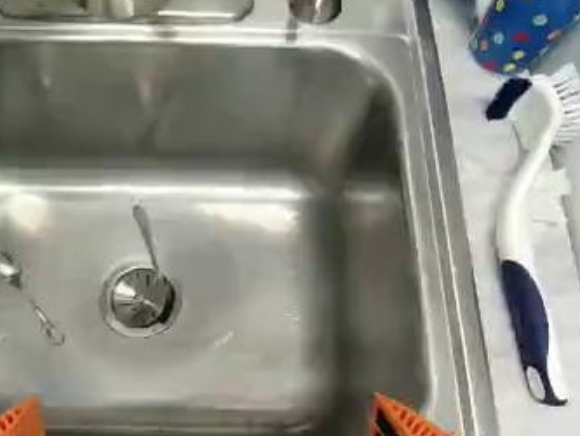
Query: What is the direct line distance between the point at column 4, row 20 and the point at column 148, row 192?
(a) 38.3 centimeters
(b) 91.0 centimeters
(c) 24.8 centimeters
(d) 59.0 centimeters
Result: c
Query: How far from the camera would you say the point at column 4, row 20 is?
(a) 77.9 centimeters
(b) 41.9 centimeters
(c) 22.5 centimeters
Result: b
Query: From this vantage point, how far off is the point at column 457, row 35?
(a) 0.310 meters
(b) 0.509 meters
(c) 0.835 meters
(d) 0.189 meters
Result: b
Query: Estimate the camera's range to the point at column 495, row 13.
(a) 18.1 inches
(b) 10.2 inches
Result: a
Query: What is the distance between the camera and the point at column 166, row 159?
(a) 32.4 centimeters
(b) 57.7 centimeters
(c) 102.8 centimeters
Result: b
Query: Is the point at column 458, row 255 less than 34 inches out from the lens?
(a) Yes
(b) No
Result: a
